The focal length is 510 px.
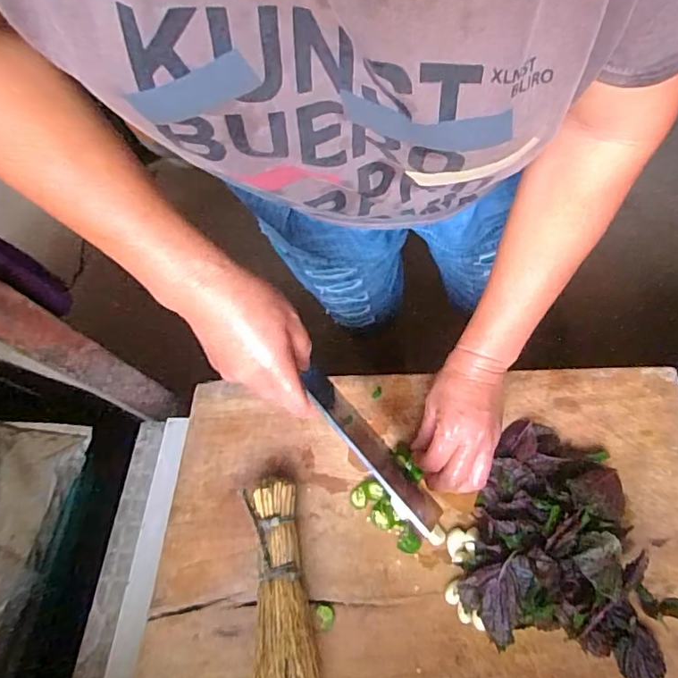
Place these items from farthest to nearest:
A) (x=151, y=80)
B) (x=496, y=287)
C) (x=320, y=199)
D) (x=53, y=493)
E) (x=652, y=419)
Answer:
(x=53, y=493) → (x=652, y=419) → (x=496, y=287) → (x=320, y=199) → (x=151, y=80)

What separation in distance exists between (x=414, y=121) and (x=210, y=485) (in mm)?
429

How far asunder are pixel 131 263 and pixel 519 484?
1.214 ft

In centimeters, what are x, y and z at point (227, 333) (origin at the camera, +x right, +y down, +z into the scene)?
(-7.5, -0.5, 39.7)

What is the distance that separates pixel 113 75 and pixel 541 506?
1.384 feet

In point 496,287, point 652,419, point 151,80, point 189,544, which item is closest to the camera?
point 151,80

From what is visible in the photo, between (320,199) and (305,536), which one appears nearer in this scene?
(320,199)

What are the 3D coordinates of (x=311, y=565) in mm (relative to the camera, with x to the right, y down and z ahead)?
(-18, 209, 494)

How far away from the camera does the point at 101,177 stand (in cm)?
37.0

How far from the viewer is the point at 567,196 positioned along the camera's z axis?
0.350m

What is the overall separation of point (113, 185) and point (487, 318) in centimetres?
29.6

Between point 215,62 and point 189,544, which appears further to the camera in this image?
point 189,544

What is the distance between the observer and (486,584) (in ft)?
1.385

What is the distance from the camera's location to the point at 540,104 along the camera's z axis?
0.783ft

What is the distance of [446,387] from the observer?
449 mm

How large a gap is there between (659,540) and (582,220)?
30.4 cm

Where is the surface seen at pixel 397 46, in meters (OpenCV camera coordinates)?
(0.028, -0.128, 0.216)

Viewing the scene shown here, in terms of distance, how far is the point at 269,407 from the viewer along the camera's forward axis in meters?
0.575

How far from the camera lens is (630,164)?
1.050ft

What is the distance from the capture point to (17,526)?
723 millimetres

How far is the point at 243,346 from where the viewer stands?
1.306 feet

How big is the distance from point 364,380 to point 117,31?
1.269ft

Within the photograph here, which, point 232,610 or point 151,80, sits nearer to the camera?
point 151,80
